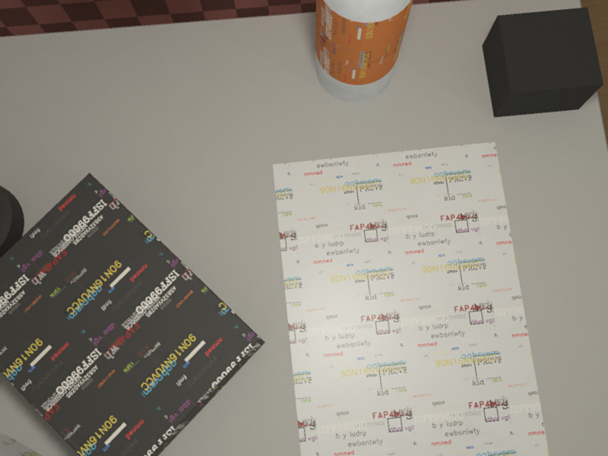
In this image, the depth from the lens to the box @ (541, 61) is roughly 60.0 cm.
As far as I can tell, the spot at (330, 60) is 59.1 cm from the camera.
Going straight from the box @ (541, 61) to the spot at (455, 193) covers 13.6 cm.
